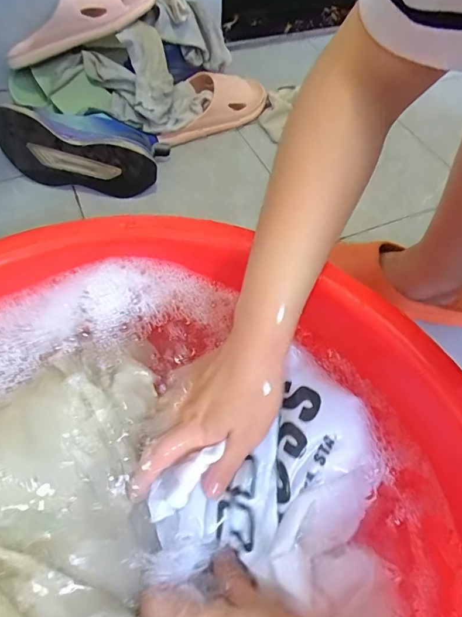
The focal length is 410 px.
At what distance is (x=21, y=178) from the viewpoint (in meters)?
0.63

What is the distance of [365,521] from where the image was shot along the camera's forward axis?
0.29 m

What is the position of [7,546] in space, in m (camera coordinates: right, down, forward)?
(-0.141, 0.150, 0.266)

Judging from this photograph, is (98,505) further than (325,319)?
No

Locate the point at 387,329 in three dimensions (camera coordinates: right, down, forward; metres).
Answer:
(0.119, 0.015, 0.310)

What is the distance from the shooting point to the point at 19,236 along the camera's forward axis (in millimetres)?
345

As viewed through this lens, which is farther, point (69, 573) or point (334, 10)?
point (334, 10)

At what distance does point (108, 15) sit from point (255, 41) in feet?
1.32

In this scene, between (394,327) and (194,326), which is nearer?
(394,327)

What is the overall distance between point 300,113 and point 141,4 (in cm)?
50.9

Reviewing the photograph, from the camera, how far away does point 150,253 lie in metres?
0.37

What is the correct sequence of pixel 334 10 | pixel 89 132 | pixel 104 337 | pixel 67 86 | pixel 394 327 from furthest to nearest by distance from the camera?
1. pixel 334 10
2. pixel 67 86
3. pixel 89 132
4. pixel 104 337
5. pixel 394 327

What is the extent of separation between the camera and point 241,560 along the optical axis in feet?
1.02

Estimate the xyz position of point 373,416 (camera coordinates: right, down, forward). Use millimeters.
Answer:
(111, 83, 322)

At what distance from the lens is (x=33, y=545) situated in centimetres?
26.5

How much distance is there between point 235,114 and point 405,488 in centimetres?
63.1

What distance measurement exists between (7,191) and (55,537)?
529 millimetres

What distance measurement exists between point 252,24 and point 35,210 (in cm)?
69.4

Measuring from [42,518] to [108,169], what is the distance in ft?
1.50

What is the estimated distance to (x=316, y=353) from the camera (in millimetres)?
355

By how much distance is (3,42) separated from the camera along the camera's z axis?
2.682 ft

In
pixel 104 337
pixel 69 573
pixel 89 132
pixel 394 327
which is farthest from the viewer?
pixel 89 132

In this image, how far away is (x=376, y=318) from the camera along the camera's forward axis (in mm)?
316
